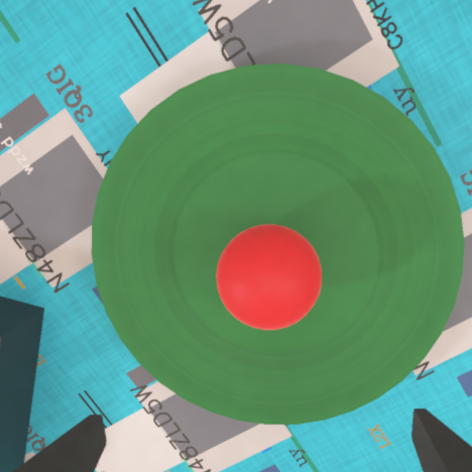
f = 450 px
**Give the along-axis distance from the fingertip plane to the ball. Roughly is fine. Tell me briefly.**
12 cm forward.

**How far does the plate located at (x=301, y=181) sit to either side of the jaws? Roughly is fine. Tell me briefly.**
Probably 2 cm to the right.

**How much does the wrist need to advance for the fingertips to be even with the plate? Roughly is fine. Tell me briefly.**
19 cm ahead.

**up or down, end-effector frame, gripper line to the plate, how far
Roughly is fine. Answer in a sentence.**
Move 5 cm up.

